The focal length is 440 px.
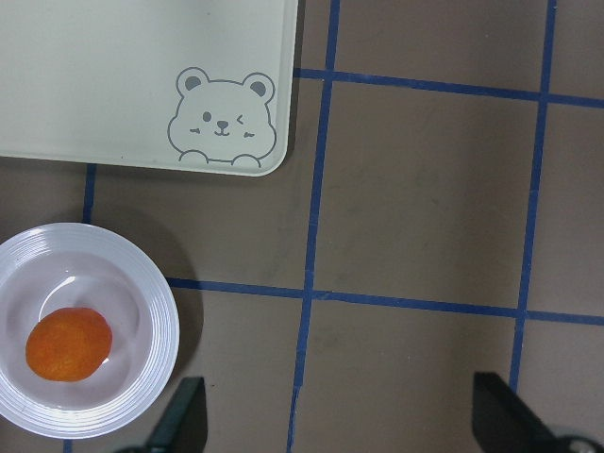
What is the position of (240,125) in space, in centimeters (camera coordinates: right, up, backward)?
(-6.9, 11.0, -47.4)

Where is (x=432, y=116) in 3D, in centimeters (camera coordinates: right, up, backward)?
(14.0, 12.0, -47.9)

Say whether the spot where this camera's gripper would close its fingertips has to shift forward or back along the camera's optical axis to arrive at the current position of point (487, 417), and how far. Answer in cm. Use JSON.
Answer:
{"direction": "back", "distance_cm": 2.5}

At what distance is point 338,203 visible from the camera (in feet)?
1.578

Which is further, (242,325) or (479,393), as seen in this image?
(242,325)

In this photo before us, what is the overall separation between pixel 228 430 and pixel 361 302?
0.677 feet

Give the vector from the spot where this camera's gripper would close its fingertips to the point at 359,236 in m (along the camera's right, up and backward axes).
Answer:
(0.049, 0.047, -0.323)

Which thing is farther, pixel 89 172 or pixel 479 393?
pixel 89 172

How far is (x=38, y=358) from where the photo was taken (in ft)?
1.343

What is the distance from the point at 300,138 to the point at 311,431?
326 mm

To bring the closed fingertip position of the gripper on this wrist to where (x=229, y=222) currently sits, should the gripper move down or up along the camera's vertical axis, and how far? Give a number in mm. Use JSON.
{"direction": "up", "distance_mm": 62}

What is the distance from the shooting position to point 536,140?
0.482 metres

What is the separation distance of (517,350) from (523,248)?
0.115m

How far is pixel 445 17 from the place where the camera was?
475 millimetres

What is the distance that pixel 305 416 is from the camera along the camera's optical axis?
0.490 metres

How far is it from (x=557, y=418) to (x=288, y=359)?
12.32 inches

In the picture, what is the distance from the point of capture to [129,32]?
0.469 meters

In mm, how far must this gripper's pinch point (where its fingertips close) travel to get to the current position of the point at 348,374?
348

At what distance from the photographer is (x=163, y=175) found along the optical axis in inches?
18.76

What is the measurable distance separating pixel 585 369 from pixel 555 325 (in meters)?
0.063

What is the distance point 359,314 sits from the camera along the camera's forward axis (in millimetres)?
486

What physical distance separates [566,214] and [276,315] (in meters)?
0.341

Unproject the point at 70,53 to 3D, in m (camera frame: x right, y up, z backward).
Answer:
(-0.250, 0.186, -0.468)

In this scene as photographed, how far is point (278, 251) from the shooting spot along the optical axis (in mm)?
482

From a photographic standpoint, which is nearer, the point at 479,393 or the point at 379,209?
the point at 479,393
